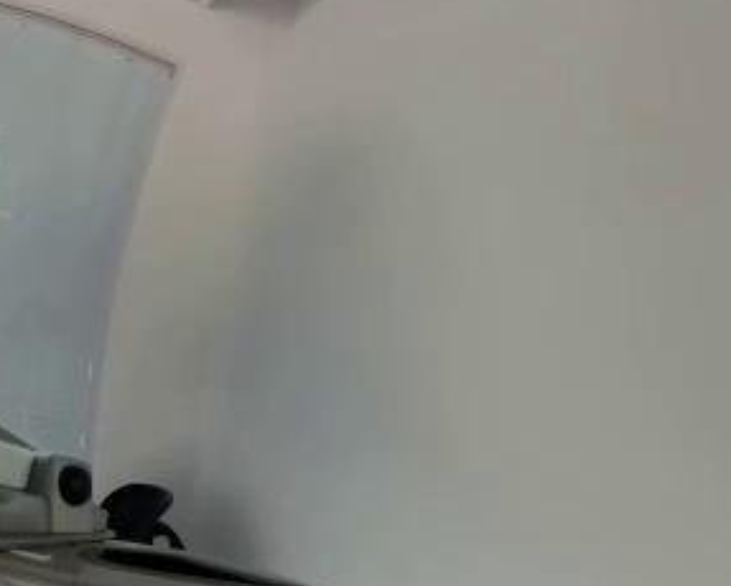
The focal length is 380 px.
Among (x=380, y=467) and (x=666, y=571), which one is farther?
(x=380, y=467)

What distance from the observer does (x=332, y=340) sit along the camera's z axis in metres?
0.706

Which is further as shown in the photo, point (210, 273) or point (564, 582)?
point (210, 273)

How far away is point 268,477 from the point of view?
71.6 centimetres

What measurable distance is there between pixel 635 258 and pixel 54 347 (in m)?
1.246

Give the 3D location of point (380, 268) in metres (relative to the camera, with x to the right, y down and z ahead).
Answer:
(0.026, -0.041, 0.671)

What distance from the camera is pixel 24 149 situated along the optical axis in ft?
3.072

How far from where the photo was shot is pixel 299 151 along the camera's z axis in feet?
3.457

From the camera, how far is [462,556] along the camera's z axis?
38.1 centimetres

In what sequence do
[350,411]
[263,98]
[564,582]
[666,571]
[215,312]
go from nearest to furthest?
[666,571] → [564,582] → [350,411] → [215,312] → [263,98]

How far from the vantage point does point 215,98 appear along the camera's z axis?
4.613 ft

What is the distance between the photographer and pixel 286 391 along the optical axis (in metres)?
0.760

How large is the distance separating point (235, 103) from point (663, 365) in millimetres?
1582

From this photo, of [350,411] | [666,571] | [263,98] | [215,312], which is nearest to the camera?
[666,571]

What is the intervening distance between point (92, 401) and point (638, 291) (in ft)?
3.971

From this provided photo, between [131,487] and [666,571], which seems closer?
[666,571]

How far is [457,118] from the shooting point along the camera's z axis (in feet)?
2.142

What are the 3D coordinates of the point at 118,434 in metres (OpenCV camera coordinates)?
(-0.713, 0.364, 0.923)

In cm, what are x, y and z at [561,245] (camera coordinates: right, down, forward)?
(22.8, -6.4, 44.8)

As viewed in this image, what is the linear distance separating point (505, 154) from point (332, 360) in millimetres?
431

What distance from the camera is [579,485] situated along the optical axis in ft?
1.085

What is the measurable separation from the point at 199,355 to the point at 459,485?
96.8 centimetres

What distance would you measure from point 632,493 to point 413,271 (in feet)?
1.389
